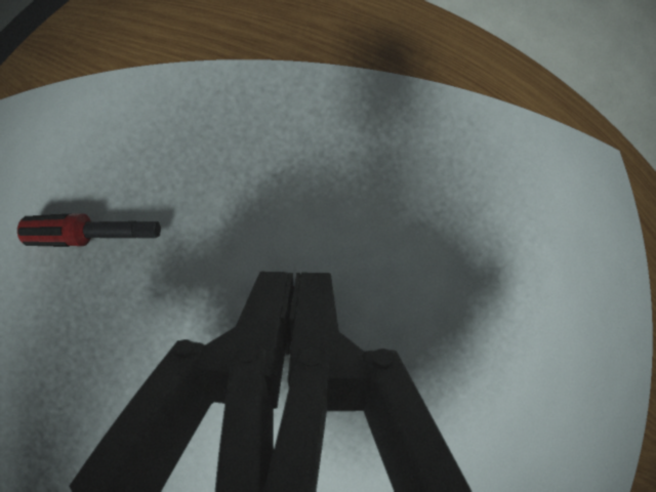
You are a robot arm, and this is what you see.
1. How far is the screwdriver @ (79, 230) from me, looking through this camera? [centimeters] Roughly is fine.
Looks like 9 centimeters.
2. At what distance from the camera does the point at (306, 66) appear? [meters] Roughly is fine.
It's about 0.13 meters away.
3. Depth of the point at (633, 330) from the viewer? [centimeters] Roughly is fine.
Looks like 10 centimeters.
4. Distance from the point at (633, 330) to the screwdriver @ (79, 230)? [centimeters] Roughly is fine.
About 27 centimeters, straight-line.
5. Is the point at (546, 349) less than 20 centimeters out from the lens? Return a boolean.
true
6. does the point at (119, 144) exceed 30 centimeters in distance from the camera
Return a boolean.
false
